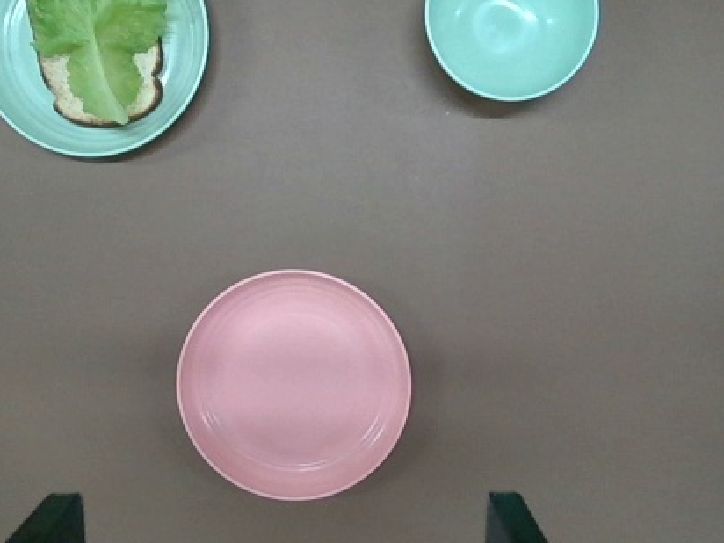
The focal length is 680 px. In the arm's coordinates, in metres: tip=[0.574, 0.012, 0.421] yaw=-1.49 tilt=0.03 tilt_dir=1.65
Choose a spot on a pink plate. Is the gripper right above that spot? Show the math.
Pink plate: at (296, 369)
Where the gripper would land: (333, 281)
Error right in the picture ≈ -0.034 m
Error up in the picture ≈ -0.080 m
Picture right, in the arm's axes = (cos(yaw), sin(yaw)) = (cos(-1.49), sin(-1.49)) = (0.081, -0.997)
Picture up, in the arm's axes = (-sin(yaw), cos(yaw)) = (0.997, 0.081)
Move = error right × picture right + error up × picture up = -0.034 × (0.081, -0.997) + (-0.080) × (0.997, 0.081) = (-0.083, 0.027) m
Target = tip + move = (0.574, 0.012) + (-0.083, 0.027) = (0.491, 0.039) m
Length of the move = √((-0.083)² + 0.027²) = 0.087 m
Lined up (within 0.02 m)? 0.087 ≥ 0.02, so no
